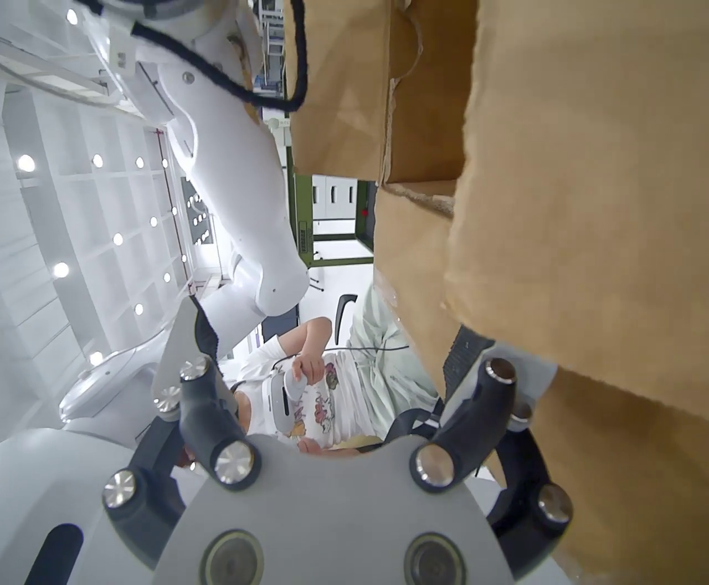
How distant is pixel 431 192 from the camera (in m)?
0.203

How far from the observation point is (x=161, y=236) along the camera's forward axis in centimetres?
614.0

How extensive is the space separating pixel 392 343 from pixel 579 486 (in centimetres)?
59.0

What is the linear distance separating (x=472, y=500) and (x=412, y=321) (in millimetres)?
170

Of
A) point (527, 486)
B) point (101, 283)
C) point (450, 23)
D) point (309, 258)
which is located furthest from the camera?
point (101, 283)

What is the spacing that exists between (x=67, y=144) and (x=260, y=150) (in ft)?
20.168

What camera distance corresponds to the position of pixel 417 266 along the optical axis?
207 millimetres

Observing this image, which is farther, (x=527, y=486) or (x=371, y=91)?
(x=371, y=91)

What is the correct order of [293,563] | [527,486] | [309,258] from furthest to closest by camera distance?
[309,258] > [527,486] > [293,563]

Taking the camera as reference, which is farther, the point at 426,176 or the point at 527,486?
the point at 426,176

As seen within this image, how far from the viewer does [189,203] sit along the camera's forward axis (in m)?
6.526

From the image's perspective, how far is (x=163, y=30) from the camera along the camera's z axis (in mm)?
113

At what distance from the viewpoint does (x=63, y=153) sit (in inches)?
150.63

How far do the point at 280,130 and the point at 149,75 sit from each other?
78.2cm

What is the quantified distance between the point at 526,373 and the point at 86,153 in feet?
21.585

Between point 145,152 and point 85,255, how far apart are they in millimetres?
2929

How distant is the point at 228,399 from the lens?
0.081m

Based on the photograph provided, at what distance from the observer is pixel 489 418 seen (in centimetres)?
6.6

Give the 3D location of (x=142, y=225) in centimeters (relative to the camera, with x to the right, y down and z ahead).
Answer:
(-438.2, -122.1, 552.4)

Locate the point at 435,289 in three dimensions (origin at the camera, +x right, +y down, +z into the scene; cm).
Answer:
(6.3, 0.5, 18.5)

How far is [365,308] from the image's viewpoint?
71.8 cm

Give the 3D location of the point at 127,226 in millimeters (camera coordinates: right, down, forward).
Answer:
(-4390, -1129, 5126)

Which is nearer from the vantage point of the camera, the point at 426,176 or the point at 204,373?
the point at 204,373
